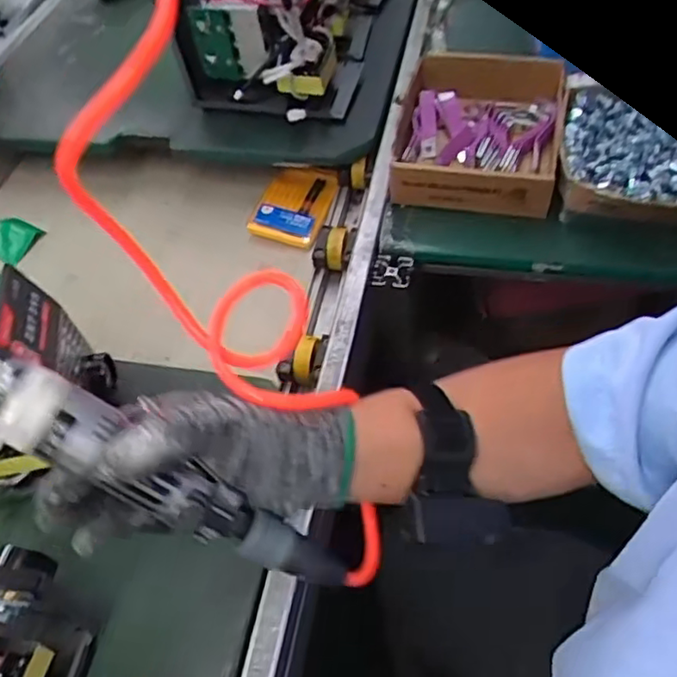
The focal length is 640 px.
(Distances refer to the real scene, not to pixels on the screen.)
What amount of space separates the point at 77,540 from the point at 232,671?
5.91 inches

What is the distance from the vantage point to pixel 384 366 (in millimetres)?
942

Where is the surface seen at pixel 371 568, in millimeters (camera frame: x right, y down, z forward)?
(21, 146, 406)

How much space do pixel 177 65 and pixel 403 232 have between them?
1.085 ft

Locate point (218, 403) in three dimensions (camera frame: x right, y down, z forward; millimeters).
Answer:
(-67, 36, 360)

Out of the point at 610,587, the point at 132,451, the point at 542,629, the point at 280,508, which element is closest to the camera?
the point at 132,451

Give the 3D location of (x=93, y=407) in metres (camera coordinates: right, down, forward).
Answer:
(-0.131, 0.037, 0.345)

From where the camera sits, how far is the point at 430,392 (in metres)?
0.43

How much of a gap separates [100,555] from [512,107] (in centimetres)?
67.3

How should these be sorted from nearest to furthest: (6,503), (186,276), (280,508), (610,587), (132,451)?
(132,451)
(280,508)
(610,587)
(6,503)
(186,276)

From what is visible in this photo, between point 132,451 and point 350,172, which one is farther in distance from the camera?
point 350,172

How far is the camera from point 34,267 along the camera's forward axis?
0.85m

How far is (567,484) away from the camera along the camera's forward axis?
0.45m

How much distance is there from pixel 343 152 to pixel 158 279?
0.44 m

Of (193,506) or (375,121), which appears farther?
(375,121)

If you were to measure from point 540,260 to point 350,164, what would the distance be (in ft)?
0.89

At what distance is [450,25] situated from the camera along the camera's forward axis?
102.0 cm

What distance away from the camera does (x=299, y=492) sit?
0.38m

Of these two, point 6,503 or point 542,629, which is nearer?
point 6,503

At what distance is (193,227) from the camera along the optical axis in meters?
0.81

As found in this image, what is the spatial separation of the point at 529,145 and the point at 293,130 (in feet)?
0.90

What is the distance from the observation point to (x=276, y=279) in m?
0.40

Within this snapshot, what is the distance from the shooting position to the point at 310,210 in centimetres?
82.1
